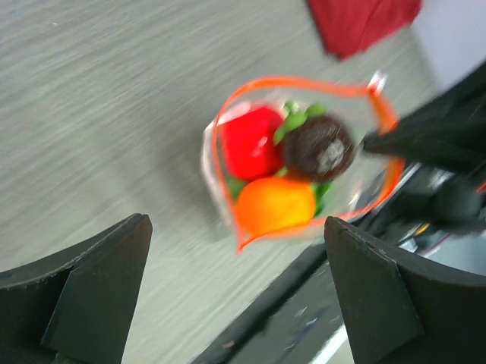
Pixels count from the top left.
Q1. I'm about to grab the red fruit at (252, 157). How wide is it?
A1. About 46mm across.

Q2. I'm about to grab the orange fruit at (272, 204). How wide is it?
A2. About 49mm across.

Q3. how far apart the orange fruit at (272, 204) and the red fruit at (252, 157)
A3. Roughly 46mm in a straight line.

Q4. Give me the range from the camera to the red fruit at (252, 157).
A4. About 272mm from the camera.

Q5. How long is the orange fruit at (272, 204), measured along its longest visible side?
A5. It's 75mm long.

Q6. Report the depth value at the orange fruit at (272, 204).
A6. Looks like 266mm.

